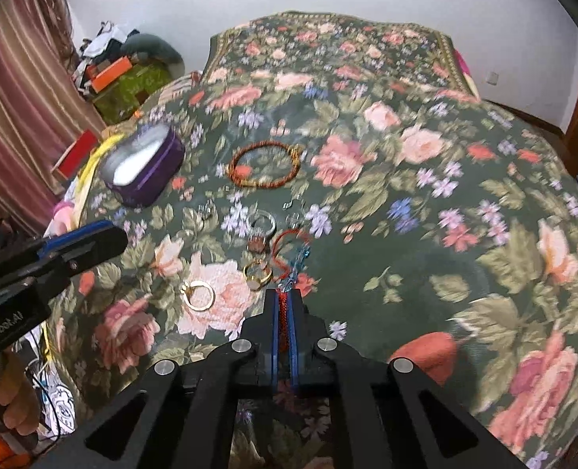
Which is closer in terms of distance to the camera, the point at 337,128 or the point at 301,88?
the point at 337,128

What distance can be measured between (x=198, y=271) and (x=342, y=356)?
0.120m

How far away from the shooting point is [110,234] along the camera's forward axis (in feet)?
0.369

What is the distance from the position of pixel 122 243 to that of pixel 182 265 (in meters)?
0.053

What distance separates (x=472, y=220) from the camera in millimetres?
94

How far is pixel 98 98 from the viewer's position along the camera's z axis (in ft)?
3.549

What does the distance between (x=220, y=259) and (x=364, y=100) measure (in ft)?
0.658

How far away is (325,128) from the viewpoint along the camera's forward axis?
0.691 ft

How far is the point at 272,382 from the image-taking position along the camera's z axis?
6.5 cm

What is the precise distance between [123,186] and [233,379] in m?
0.208

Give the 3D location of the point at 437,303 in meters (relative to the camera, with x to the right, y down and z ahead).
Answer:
(0.061, 0.028, 0.085)

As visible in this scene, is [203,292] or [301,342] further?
[203,292]

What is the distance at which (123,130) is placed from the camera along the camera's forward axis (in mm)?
746

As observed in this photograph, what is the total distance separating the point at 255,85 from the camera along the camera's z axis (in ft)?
0.874

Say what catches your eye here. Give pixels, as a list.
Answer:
- red cord bracelet [286,249]
- gold ring [199,292]

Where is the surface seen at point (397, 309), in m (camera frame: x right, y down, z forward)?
(0.048, 0.033, 0.097)

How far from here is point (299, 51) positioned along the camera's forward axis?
0.506 m

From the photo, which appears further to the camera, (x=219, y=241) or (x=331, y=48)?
(x=331, y=48)
